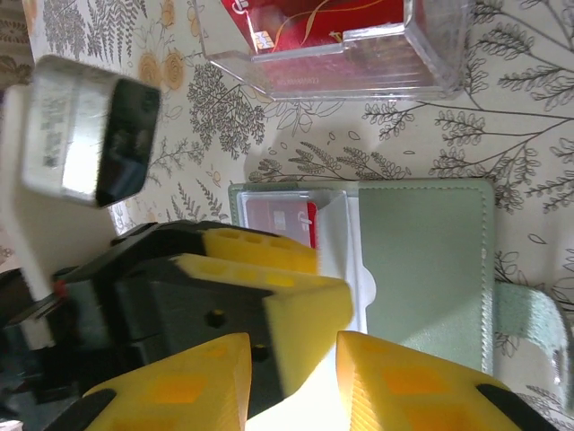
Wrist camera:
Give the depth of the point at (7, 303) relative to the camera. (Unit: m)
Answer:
~0.127 m
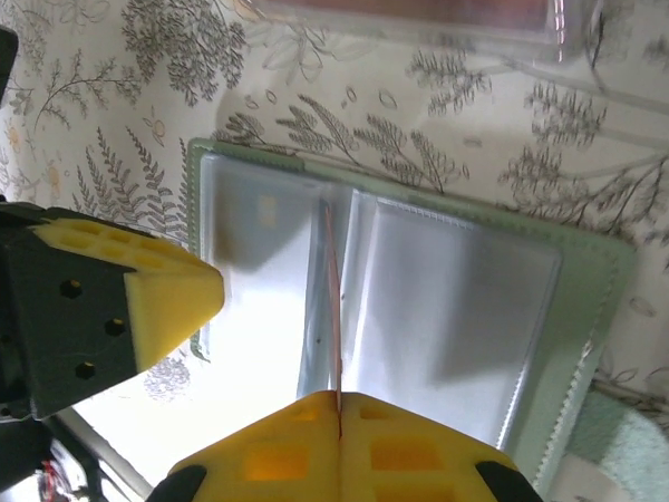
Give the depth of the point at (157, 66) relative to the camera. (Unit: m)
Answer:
~0.190 m
